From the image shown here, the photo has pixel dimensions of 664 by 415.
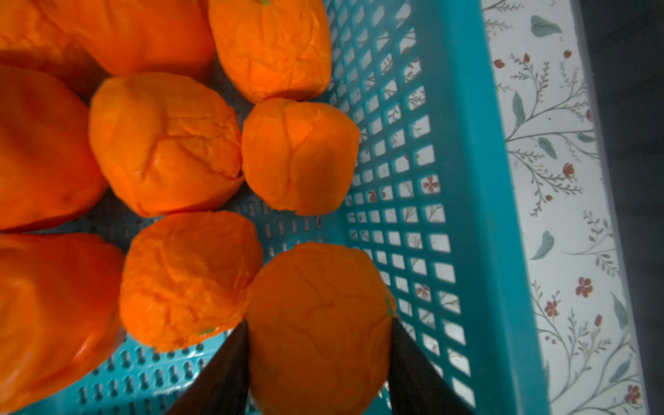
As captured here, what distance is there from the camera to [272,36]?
113 millimetres

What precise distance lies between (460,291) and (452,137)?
52 millimetres

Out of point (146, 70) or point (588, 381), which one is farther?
point (588, 381)

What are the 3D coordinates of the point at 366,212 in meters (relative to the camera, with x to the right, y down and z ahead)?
(0.027, 0.005, 0.141)

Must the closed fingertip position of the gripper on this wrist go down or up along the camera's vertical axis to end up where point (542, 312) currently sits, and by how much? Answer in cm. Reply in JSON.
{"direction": "down", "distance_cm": 3.3}

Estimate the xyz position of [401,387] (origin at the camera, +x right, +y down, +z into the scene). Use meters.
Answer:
(0.027, 0.058, 0.079)

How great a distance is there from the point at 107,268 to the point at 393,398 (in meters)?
0.14

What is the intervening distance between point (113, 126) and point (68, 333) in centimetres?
8.4

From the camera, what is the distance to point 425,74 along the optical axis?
0.09 metres

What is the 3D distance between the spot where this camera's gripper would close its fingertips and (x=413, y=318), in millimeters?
48

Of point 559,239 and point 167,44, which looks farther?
point 559,239

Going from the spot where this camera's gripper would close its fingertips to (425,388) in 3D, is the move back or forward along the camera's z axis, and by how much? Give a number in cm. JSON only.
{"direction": "back", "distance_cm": 3.2}

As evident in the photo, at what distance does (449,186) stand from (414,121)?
0.097 feet

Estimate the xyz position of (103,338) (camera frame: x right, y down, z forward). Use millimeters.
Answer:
(-104, 60, 111)

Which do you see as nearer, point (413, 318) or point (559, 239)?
point (413, 318)

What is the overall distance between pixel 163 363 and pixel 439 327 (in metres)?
0.17

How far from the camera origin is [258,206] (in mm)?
163

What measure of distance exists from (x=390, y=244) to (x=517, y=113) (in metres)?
0.17

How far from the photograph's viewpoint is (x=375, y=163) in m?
0.13

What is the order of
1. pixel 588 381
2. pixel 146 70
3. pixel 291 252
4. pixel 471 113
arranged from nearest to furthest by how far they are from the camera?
pixel 471 113
pixel 291 252
pixel 146 70
pixel 588 381

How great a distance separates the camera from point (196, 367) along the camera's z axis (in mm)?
154

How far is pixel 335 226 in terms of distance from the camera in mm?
170

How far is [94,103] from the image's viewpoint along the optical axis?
9.9 centimetres

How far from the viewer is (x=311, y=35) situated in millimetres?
118

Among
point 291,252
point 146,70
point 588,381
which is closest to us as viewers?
point 291,252

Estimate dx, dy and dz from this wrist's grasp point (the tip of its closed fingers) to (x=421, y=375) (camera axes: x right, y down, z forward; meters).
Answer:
(0.028, -0.005, -0.029)

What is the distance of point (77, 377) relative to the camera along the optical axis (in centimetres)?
10.7
